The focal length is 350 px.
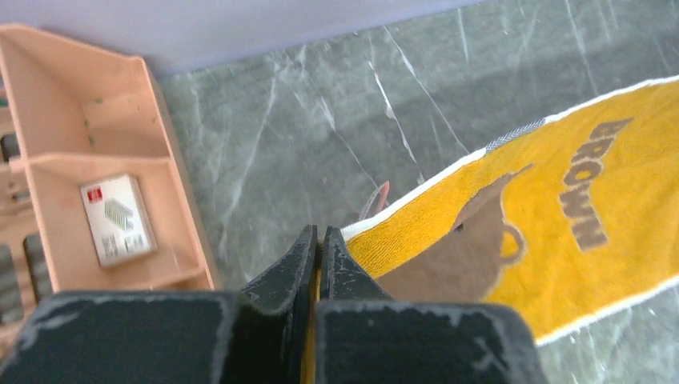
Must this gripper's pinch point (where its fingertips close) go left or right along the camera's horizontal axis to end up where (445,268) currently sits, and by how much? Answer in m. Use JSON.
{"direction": "right", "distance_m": 0.098}

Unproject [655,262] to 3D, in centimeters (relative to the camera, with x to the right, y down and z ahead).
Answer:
(29.3, 6.3, 31.6)

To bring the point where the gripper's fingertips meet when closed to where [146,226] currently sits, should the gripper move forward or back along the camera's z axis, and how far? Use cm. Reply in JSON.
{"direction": "forward", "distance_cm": 8.1}

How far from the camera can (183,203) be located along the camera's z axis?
23.5 cm

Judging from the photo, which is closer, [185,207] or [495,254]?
[185,207]

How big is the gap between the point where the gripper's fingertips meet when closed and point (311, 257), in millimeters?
44

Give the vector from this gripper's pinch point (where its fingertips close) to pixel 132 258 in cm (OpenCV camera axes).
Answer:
(-12.7, 2.4, 7.3)

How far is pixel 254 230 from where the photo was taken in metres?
0.277

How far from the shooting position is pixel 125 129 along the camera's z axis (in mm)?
275

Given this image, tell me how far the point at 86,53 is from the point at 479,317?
287 mm

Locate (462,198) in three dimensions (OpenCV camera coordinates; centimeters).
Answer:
(7.1, 0.2, 19.9)

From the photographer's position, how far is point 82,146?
24.8 centimetres

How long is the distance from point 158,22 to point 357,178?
7.62 inches

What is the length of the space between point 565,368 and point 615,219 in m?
0.144

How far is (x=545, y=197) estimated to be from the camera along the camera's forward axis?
12.60 inches

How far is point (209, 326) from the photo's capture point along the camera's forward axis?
3.2 centimetres

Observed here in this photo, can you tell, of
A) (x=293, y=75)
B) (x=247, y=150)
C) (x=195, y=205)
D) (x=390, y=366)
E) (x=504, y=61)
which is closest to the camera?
(x=390, y=366)

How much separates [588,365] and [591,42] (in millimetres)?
344

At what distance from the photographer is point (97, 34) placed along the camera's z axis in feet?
0.793

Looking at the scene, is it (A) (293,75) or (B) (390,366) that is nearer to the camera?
(B) (390,366)

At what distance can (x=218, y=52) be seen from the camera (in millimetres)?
302

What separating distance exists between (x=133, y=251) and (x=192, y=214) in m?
0.042

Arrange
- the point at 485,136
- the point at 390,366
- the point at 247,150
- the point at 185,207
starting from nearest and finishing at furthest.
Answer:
the point at 390,366 < the point at 185,207 < the point at 247,150 < the point at 485,136

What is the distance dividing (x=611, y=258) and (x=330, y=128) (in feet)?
0.935

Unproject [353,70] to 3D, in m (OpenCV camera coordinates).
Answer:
(0.014, -0.118, 0.328)

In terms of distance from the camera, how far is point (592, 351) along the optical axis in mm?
304

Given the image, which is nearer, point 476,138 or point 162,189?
point 162,189
